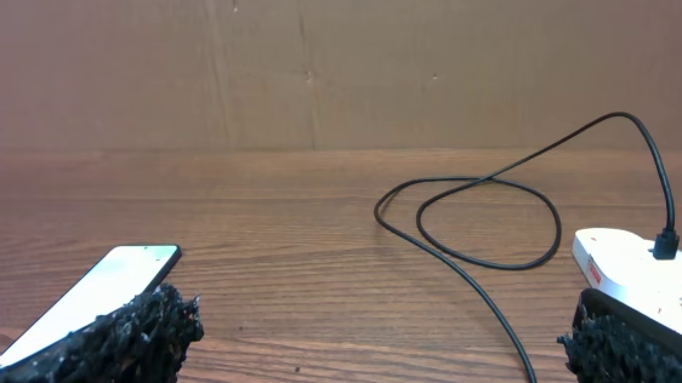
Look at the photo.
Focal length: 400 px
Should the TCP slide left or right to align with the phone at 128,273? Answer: Confirmed: left.
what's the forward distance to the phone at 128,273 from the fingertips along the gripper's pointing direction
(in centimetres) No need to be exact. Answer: 22 centimetres or so.
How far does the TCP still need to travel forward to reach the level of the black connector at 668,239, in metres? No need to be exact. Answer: Still 0.17 metres.
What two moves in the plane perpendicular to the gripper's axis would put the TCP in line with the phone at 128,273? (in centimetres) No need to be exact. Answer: The sideways and vertical offset from the gripper's axis to the phone at 128,273 is 25 centimetres left and 18 centimetres down.
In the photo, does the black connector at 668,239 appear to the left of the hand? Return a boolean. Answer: false
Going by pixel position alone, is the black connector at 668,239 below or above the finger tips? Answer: In the image, the black connector at 668,239 is above the finger tips.
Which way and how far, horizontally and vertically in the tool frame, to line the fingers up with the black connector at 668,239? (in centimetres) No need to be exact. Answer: Move the gripper 21 centimetres right and 10 centimetres down.
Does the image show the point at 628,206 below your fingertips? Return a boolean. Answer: False.
